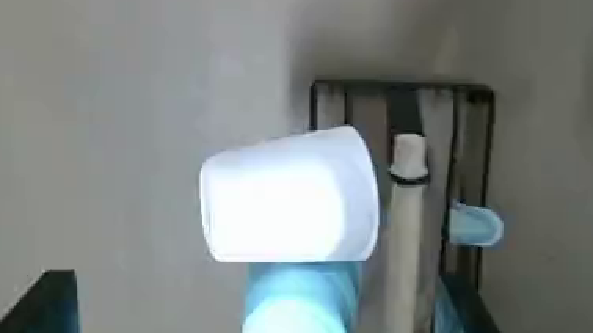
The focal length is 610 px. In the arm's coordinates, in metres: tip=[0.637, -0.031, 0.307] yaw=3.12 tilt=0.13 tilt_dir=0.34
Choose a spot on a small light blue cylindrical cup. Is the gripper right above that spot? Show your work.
Small light blue cylindrical cup: at (298, 305)
Spot straight below the gripper: (337, 80)
Gap right in the picture ≈ -0.010 m
Gap up in the picture ≈ -0.092 m
Picture right, in the arm's axes = (cos(yaw), sin(yaw)) = (cos(3.12), sin(3.12)) = (-1.000, 0.022)
Picture up, in the arm's axes = (-sin(yaw), cos(yaw)) = (-0.022, -1.000)
Move = gap right × picture right + gap up × picture up = -0.010 × (-1.000, 0.022) + (-0.092) × (-0.022, -1.000) = (0.012, 0.092) m
New position = tip + move = (0.637, -0.031) + (0.012, 0.092) = (0.649, 0.061) m
Distance to move = √(0.012² + 0.092²) = 0.093 m
Lined up (within 0.02 m)? 0.093 ≥ 0.02, so no
